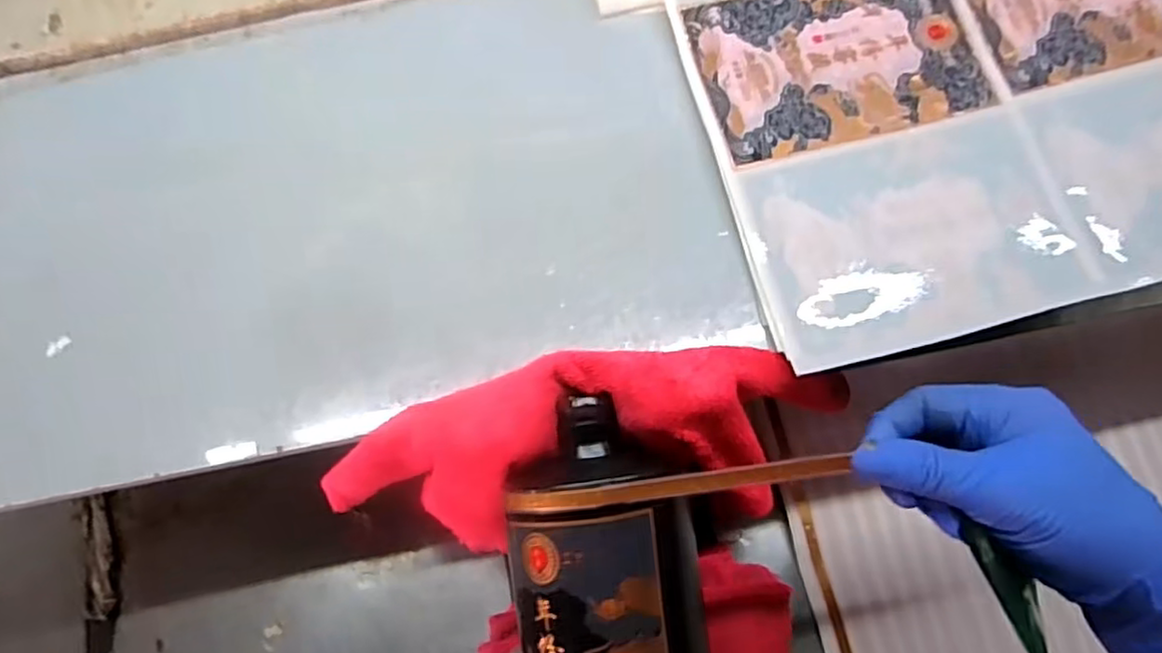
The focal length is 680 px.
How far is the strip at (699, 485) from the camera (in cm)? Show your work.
Opposite edges: (504, 502), (850, 469)
Real span ≈ 13.8 cm
Span in pixels = √((850 - 504)² + (502 - 469)²) = 348 px
Distance = focal length · real span / span in pixels = 680 · 13.8 / 348 = 27.0 cm
